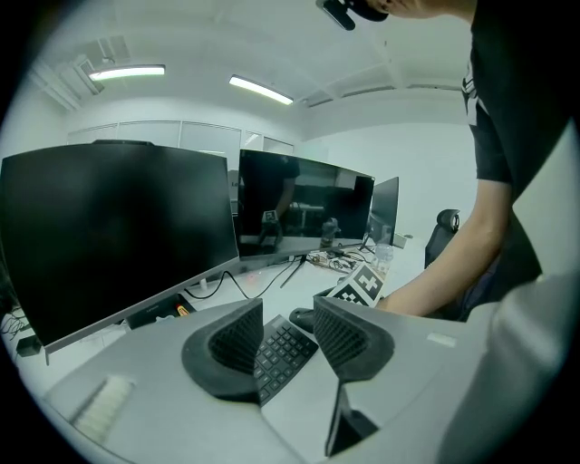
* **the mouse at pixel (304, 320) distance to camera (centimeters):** 31.9
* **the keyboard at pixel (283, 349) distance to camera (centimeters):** 24.7
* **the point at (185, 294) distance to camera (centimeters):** 37.5
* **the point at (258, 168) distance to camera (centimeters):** 38.9
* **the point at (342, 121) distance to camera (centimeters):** 246.3
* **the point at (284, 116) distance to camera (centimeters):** 278.6
